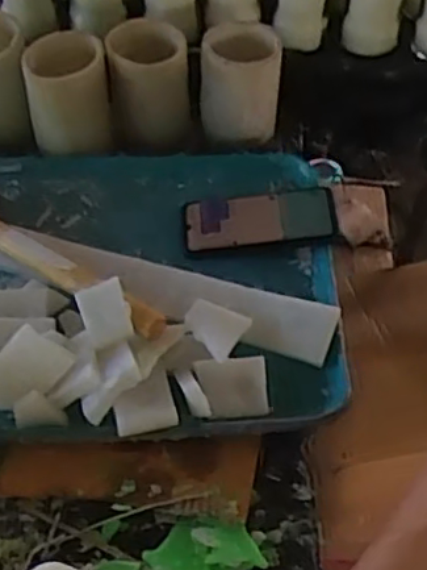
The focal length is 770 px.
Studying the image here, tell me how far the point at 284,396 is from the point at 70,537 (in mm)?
227

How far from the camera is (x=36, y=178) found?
90.3 centimetres

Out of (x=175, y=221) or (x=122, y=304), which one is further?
(x=175, y=221)

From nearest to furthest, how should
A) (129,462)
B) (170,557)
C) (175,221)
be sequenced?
(170,557) < (129,462) < (175,221)

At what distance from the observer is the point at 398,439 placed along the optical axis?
97.3 centimetres

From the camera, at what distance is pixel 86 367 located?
680 mm

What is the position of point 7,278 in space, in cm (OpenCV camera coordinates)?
(-21.1, -0.6, 79.3)

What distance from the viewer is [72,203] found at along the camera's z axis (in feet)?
2.85

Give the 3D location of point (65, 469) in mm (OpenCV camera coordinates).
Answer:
(-132, 162, 663)

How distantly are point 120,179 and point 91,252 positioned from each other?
13.2 centimetres

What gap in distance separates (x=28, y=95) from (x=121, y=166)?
0.14 metres

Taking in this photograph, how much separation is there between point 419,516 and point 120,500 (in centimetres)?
30.4

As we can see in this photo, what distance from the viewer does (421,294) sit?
1.11 meters

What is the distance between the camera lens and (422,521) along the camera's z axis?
0.41 metres

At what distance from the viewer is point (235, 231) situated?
0.81m

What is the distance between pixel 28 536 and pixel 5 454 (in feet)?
0.26

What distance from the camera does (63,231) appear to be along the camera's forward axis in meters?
0.83

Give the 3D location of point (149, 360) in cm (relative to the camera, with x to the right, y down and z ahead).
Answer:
(-5.7, 6.7, 67.7)

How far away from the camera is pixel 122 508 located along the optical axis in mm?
635

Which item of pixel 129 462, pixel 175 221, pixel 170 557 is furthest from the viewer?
pixel 175 221

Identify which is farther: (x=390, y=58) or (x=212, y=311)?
(x=390, y=58)

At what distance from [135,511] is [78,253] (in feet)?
0.90
